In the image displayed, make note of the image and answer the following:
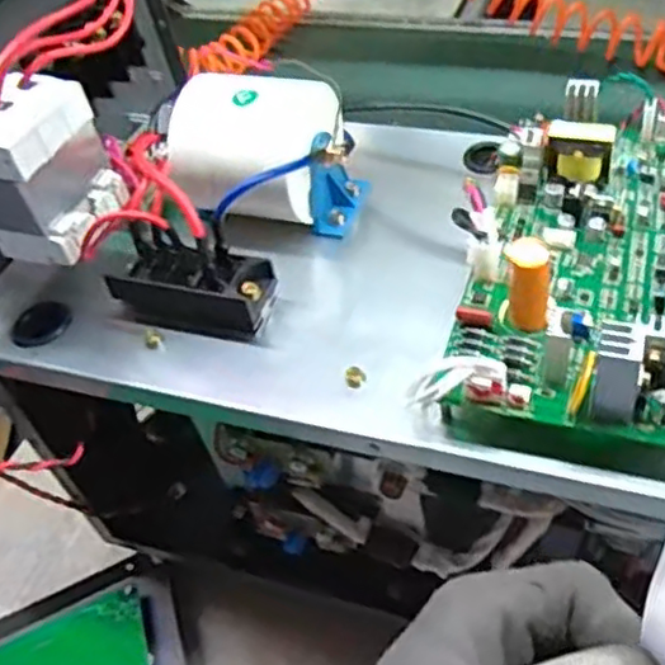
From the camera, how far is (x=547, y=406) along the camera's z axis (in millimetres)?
311

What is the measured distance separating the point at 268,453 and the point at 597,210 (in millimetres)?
218

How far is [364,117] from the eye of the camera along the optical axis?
46.3cm

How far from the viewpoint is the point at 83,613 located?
56.6cm

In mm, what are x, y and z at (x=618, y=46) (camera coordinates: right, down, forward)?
(376, -375, 919)

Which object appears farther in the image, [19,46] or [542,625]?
[19,46]

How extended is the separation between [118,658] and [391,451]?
27.6 centimetres

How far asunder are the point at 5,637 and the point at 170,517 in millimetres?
131

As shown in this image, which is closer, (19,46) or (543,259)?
(543,259)

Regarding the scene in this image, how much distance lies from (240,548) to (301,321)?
169 millimetres

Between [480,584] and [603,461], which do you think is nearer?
[480,584]

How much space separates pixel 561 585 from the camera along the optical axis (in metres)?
0.271

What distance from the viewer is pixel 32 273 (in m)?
0.459

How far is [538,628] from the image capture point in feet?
0.891

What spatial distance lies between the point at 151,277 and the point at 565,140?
0.740 feet

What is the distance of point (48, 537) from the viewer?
0.626 metres

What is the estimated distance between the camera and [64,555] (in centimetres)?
61.3

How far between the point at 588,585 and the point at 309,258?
24.1cm

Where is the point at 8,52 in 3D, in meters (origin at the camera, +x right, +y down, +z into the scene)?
(-0.147, -0.129, 0.350)

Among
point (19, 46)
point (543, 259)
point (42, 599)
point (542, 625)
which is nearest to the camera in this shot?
point (542, 625)

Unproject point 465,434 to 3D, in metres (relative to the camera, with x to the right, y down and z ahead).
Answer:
(0.061, 0.045, 0.347)

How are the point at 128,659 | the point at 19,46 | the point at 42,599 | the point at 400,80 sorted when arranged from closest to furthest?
the point at 19,46 → the point at 128,659 → the point at 42,599 → the point at 400,80

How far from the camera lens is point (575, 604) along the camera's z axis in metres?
0.267
